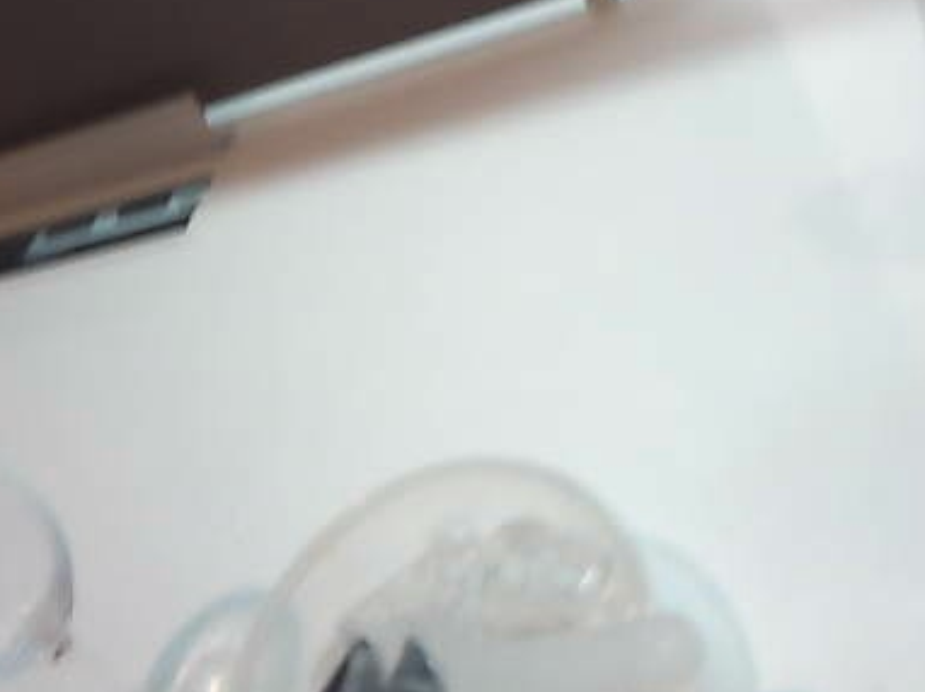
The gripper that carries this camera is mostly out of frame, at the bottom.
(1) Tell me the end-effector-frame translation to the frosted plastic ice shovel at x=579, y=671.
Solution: Right 1.3in, down 8.7in and forward 6.4in
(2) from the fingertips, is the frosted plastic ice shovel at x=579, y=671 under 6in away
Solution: Nope
